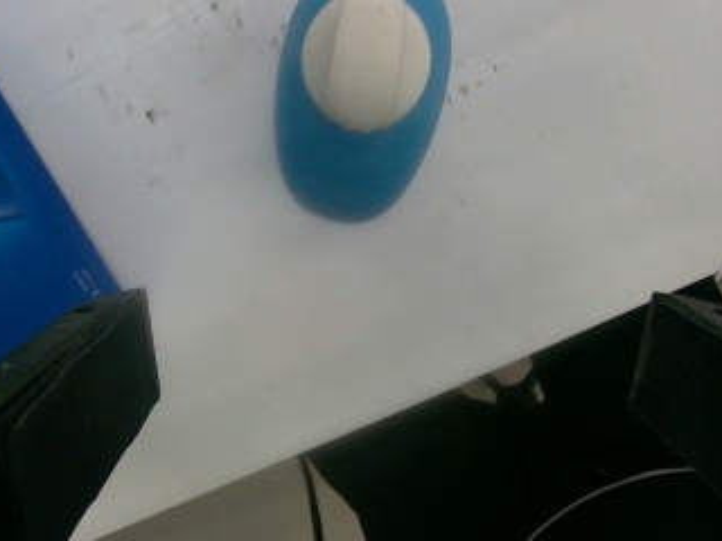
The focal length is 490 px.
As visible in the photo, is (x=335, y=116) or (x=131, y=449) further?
(x=131, y=449)

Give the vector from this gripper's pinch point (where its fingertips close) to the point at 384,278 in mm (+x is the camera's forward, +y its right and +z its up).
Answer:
(219, 10, 2)

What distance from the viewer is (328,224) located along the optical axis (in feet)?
1.06

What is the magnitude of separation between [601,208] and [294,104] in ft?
0.84

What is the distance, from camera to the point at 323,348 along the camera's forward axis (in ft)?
1.13

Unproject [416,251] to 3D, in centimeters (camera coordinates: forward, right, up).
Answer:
(32.8, 3.6, 1.3)

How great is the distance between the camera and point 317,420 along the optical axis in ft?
1.18

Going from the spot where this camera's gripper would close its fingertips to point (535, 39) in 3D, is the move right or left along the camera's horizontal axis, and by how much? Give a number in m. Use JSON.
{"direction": "right", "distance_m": 0.099}

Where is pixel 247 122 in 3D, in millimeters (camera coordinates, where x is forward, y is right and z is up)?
(305, -72, 93)

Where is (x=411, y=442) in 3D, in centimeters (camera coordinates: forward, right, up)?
(52.3, 5.4, -18.4)

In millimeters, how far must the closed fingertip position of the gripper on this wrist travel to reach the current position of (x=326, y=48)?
64

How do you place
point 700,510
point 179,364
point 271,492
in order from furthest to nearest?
point 271,492 > point 700,510 > point 179,364

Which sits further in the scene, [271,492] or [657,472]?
[271,492]

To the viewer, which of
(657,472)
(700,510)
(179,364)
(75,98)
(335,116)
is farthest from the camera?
(657,472)

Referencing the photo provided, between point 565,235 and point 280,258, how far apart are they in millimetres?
189

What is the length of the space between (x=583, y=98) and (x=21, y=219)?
33.7 centimetres

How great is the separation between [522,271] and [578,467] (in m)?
0.27

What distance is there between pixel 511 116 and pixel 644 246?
4.97 inches

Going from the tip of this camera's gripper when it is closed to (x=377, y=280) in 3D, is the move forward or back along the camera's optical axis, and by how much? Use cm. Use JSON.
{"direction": "forward", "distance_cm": 21.9}

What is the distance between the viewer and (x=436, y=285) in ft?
1.10

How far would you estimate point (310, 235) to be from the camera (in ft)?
1.06

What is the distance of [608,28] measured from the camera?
0.969ft

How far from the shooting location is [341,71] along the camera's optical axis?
0.12 metres

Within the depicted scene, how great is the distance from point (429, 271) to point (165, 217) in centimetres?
17.9

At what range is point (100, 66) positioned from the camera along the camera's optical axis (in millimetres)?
294

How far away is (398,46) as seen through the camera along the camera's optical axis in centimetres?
11.7

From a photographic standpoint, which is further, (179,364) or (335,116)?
(179,364)
